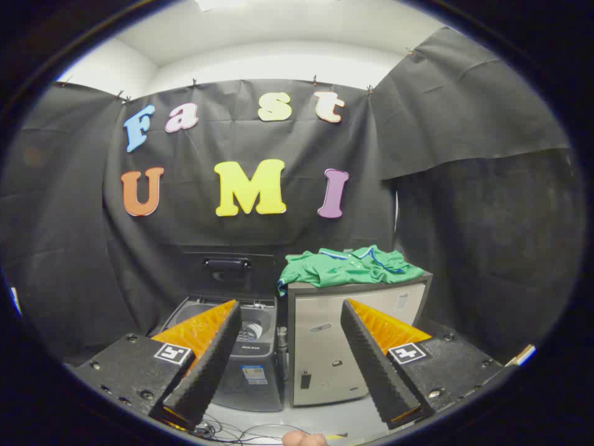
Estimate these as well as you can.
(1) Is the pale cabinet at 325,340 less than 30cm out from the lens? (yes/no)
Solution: No.
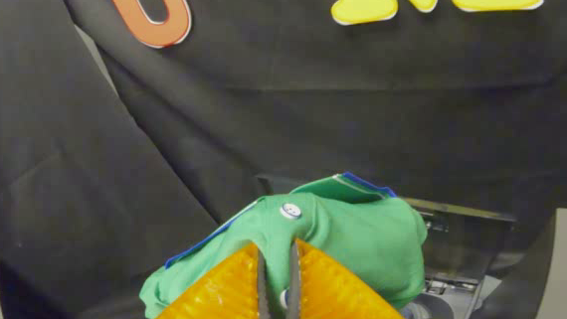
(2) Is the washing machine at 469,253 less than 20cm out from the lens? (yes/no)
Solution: No.
